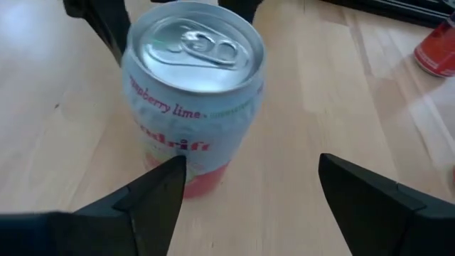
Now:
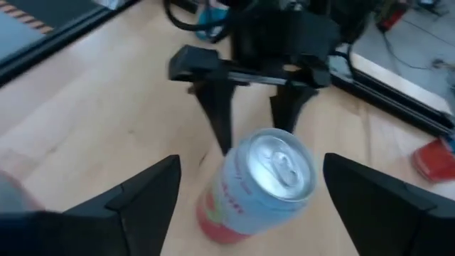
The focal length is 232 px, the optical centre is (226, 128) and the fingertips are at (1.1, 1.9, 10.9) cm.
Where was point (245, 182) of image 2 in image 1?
[179, 107]
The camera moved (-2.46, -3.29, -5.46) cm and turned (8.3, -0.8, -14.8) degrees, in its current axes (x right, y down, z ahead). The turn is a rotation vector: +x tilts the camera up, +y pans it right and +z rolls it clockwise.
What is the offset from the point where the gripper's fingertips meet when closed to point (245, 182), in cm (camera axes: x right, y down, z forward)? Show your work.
In image 1: (179, 107)
Lens distortion: small
Without the rotation = (179, 107) rotated by (-8.3, 0.8, 14.8) degrees = (185, 130)
Shift in x = 185 − 245 = -60 px
Pixels from centre = 185 − 226 = -41 px
Depth = (focal length × move right − pixels from centre × move ahead) ÷ shift = (232 × (-2.46) − (-41) × (-5.46)) ÷ (-60) = (-570.72 − 223.86) ÷ (-60) = -794.58 ÷ (-60) = 13.2 cm
Right of the camera = (x − centre x) × depth ÷ focal length = (245 − 226) × 13.2 ÷ 232 = 1.1 cm
Down from the camera = (y − centre y) × depth ÷ focal length = (182 − 128) × 13.2 ÷ 232 = 3.1 cm
Offset = (right, down, depth) − fingertips = (1.1, 3.1, 13.2) − (1.1, 1.9, 10.9) = (0.0, 1.2, 2.3) cm
If I closed now, would that point be between the fingertips? no
